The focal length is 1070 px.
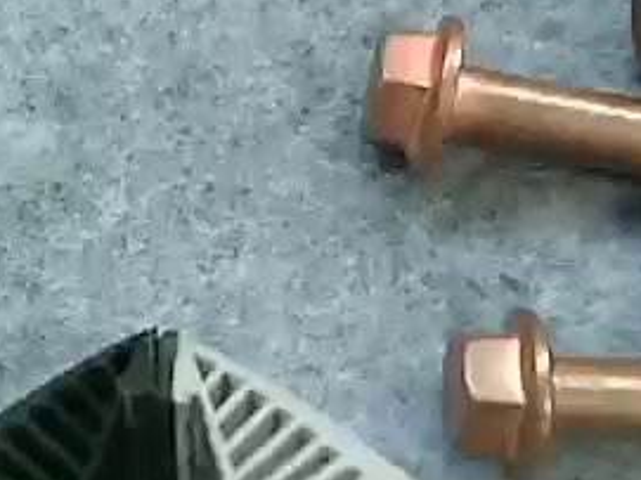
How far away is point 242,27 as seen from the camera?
0.136 metres

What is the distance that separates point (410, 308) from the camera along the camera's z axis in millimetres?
133

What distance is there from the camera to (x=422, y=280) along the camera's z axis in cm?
13.3

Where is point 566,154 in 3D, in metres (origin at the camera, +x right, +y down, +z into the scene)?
(0.029, -0.010, 0.129)

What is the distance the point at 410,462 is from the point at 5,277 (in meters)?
0.055

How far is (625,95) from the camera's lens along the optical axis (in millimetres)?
136

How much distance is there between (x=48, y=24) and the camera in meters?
0.136

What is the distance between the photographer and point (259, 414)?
0.107m

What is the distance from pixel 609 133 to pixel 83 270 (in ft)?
0.214

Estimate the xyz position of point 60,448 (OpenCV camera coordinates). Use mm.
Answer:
(-25, 20, 102)

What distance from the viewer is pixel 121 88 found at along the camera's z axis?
0.135m

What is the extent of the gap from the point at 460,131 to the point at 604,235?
0.023 m

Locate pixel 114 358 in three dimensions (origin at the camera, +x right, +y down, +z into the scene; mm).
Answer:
(-23, 13, 119)

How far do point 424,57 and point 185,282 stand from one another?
40mm

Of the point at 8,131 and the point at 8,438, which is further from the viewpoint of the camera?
the point at 8,131

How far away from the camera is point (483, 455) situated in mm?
131

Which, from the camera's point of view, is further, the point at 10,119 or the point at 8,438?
the point at 10,119

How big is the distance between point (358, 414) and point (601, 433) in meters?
0.028

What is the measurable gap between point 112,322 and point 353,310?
30 millimetres

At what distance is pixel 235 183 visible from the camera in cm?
13.4

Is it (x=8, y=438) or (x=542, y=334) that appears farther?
(x=542, y=334)
